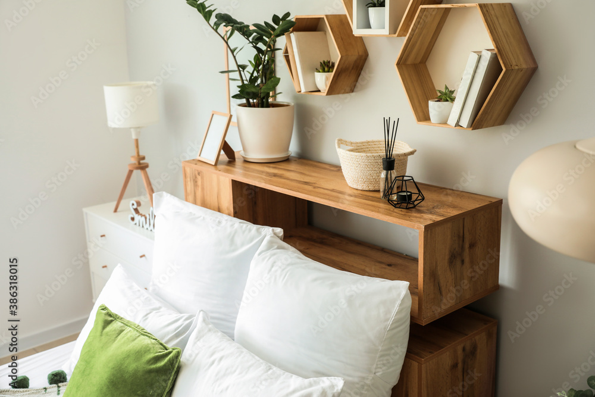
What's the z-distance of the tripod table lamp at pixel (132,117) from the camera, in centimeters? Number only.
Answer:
335.9
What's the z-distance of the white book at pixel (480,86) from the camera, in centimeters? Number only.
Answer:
209.2
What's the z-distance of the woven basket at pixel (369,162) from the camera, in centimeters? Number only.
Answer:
229.6
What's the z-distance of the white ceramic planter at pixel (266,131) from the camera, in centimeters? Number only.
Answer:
268.5
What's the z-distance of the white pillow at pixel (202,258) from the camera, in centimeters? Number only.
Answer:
251.3
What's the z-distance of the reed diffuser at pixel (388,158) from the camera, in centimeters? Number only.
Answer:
225.0
